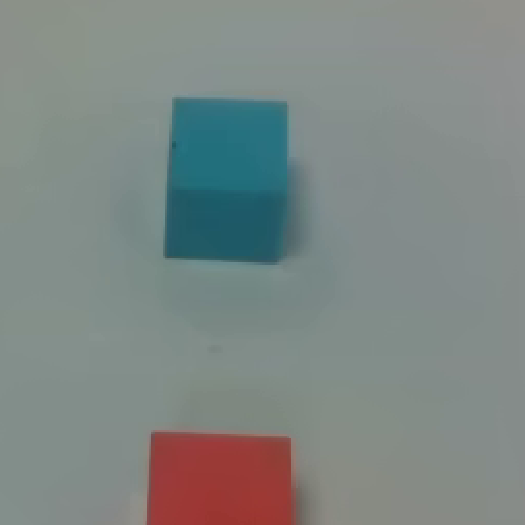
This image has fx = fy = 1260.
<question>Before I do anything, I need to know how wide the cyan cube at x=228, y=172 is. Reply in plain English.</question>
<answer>In reality, the cyan cube at x=228, y=172 is 4 centimeters wide.</answer>
